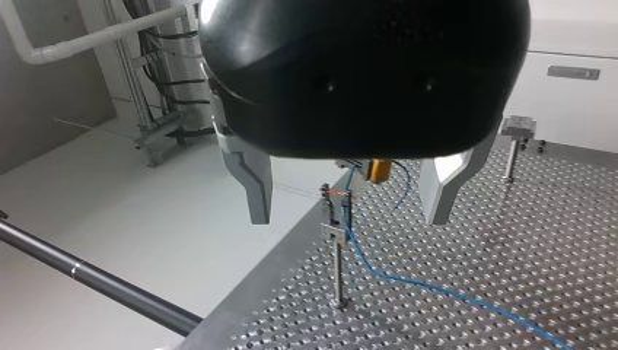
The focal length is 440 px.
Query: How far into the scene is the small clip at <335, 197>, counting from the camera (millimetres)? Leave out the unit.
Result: 450
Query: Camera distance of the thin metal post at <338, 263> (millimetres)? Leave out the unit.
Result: 497
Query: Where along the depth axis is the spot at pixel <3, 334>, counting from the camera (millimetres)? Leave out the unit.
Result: 1474
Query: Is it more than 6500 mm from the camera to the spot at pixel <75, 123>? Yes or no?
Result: No.
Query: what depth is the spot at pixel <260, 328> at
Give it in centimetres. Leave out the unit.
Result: 51.1
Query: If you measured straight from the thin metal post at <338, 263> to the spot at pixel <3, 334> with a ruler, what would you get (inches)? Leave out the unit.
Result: 59.0
